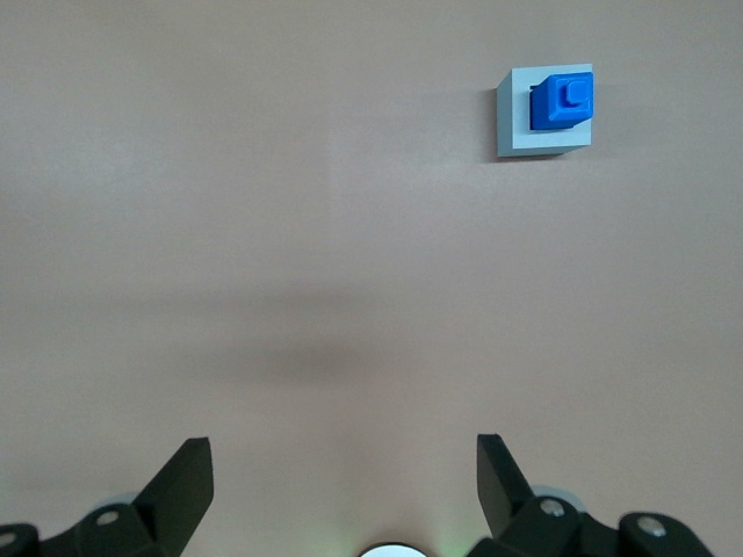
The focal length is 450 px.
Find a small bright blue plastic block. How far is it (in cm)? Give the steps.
Pixel: (563, 98)
Edge pixels: (531, 100), (592, 100)
Span in pixels = 592 - 531 = 61 px
Physical span: about 6.8 cm
Distance from the camera = focal length * physical span / span in pixels = 450 * 6.8 / 61 = 50.2 cm
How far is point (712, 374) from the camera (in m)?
0.62
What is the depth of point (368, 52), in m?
0.59
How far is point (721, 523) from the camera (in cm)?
64.5
